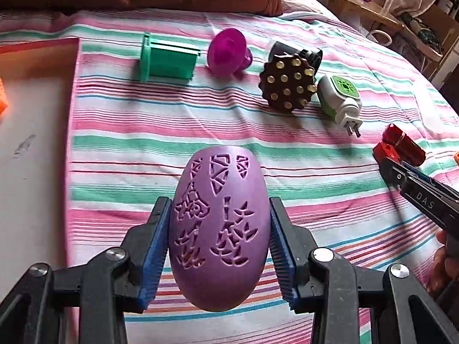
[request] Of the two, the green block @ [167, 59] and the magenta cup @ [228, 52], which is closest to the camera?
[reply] The green block
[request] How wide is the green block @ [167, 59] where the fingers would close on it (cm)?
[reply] 4.3 centimetres
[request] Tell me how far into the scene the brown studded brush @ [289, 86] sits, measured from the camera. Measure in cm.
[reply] 27.6 centimetres
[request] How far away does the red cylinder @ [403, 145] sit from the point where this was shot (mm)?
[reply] 288 millimetres
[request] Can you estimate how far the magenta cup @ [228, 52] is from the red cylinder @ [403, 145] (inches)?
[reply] 10.2 inches
